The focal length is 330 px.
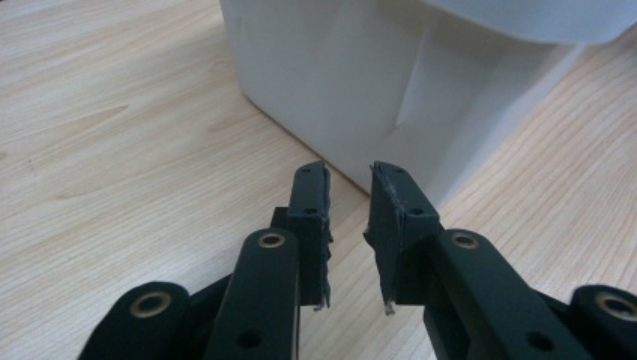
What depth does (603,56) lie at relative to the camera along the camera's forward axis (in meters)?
0.29

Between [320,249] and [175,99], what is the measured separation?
0.637ft

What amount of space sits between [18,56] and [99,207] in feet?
0.56

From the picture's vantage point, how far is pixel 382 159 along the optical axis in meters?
0.16

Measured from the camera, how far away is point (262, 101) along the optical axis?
211 mm

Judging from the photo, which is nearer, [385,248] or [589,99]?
[385,248]

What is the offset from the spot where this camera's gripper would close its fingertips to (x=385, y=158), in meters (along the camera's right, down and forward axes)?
(0.022, -0.018, 0.043)

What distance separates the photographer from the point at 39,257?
160 millimetres

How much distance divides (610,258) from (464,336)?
0.546ft

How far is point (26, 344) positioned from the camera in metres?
0.14

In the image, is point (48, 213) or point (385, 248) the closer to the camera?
point (385, 248)

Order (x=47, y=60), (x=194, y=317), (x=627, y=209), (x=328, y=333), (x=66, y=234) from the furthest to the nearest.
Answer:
(x=47, y=60) > (x=627, y=209) > (x=66, y=234) > (x=328, y=333) > (x=194, y=317)

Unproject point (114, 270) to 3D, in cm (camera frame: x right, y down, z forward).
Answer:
(-9.9, 4.4, 15.8)

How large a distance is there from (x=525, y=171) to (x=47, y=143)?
0.30 m

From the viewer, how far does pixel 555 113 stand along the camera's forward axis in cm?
23.8

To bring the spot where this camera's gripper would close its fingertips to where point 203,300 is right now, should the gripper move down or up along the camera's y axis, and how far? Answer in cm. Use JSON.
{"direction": "down", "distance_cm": 1.7}

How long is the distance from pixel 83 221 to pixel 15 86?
0.14m

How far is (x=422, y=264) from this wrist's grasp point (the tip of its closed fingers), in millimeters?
39

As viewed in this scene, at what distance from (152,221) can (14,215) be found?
0.07 m

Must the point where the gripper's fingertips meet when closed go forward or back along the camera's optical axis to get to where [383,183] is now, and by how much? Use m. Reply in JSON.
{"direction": "back", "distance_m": 0.020}

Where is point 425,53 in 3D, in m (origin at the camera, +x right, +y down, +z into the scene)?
(0.030, -0.036, 0.091)

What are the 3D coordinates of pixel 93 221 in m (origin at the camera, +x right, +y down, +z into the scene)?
(-0.119, 0.022, 0.172)

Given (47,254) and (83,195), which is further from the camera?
(83,195)

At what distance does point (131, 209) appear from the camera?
0.18 meters

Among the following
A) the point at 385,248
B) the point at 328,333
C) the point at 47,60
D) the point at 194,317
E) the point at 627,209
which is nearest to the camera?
the point at 194,317

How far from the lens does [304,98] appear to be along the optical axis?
17.6cm

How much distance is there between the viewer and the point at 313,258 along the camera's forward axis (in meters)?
0.08
